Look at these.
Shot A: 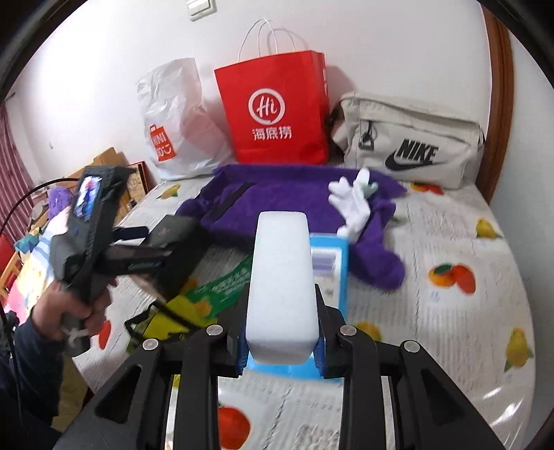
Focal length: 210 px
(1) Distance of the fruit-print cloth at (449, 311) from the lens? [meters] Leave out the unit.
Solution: 0.192
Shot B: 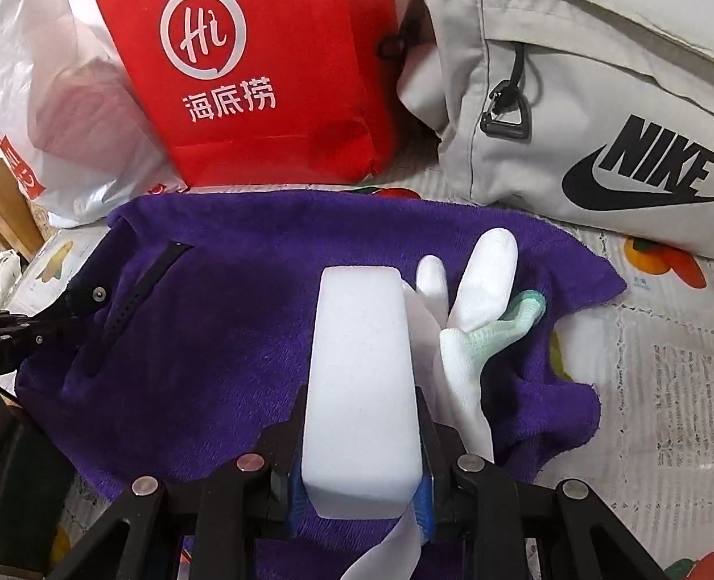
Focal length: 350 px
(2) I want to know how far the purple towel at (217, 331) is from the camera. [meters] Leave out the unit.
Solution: 0.208
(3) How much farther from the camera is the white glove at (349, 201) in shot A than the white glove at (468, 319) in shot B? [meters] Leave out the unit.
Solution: 0.186
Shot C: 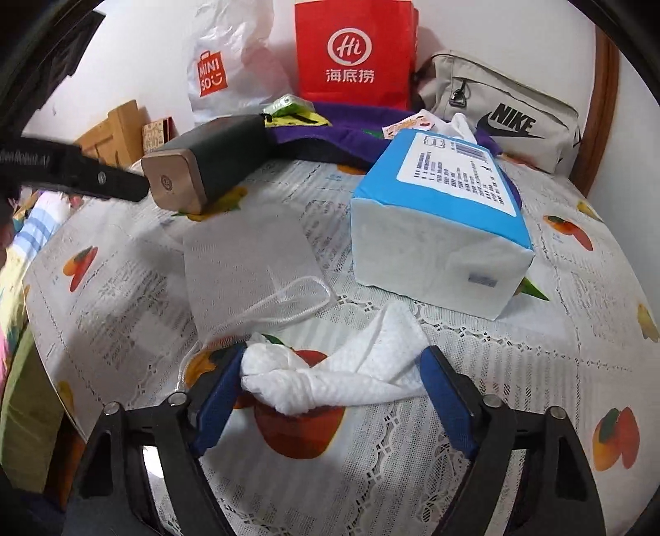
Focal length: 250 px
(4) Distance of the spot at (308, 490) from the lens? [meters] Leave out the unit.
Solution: 0.077
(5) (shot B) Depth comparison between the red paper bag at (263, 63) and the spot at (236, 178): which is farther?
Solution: spot at (236, 178)
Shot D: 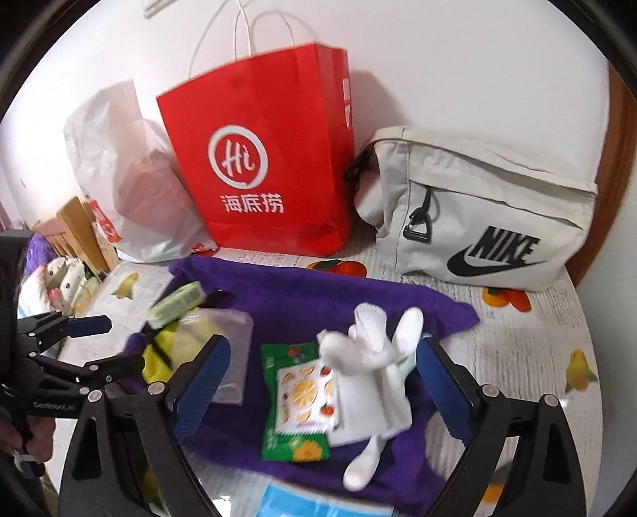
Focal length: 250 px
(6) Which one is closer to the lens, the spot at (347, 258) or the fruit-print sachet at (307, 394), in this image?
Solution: fruit-print sachet at (307, 394)
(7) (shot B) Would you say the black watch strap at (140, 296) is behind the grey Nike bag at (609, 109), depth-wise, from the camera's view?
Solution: Yes
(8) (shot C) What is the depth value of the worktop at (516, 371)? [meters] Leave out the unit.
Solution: 0.107
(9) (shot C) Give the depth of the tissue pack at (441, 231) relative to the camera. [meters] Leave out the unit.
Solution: 0.101
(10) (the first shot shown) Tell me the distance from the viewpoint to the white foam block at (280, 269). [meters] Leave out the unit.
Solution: 0.095
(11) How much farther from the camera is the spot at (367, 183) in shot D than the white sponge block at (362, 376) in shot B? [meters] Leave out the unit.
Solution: 0.205
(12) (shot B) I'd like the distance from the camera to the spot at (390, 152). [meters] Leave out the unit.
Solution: 0.282
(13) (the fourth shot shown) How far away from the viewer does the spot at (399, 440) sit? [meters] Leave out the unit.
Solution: 0.157
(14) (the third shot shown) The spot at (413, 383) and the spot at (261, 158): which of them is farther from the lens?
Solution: spot at (261, 158)
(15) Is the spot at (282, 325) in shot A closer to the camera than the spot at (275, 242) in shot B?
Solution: Yes
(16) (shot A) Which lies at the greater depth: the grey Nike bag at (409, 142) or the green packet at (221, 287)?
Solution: grey Nike bag
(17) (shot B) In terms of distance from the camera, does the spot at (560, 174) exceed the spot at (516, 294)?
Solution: Yes
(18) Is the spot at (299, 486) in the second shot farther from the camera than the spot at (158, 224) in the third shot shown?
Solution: No
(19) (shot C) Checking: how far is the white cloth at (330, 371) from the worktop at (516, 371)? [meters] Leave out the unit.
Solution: 0.102
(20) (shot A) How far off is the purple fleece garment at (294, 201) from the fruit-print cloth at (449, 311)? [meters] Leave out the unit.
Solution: 0.313
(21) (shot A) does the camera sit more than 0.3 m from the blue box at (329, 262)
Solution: No
